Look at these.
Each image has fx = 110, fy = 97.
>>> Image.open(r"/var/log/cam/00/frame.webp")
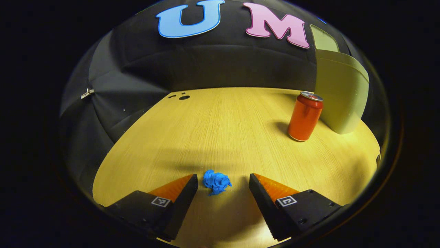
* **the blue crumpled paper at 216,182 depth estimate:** 13.4 cm
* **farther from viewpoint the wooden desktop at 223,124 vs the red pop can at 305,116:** the wooden desktop
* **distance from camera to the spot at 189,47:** 34.7 cm
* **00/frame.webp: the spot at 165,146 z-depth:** 21.7 cm
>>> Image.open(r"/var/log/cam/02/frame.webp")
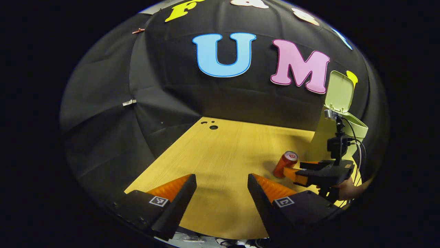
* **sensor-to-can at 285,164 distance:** 30.0 cm
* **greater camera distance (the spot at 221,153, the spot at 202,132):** the spot at 202,132
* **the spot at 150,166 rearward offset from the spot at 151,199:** 30.5 cm
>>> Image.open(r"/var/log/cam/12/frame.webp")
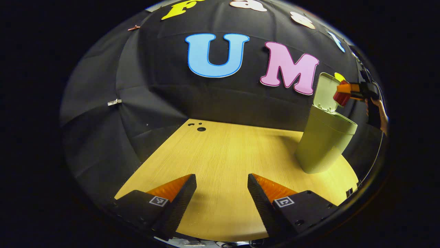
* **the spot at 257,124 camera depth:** 68.5 cm
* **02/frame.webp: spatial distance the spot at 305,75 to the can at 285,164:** 51.1 cm
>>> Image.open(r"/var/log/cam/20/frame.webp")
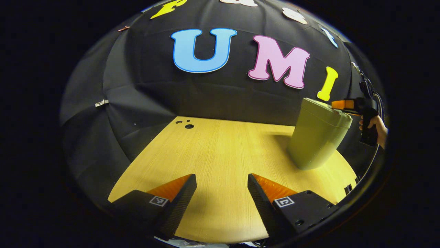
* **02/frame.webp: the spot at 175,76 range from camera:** 57.6 cm
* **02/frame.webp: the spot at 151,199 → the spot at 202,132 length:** 56.7 cm
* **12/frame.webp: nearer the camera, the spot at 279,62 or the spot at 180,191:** the spot at 180,191
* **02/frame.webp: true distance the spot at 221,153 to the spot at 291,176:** 31.7 cm
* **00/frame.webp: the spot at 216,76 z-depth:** 48.0 cm
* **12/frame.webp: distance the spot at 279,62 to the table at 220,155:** 61.1 cm
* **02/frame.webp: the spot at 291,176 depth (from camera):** 22.9 cm
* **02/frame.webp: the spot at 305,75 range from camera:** 39.1 cm
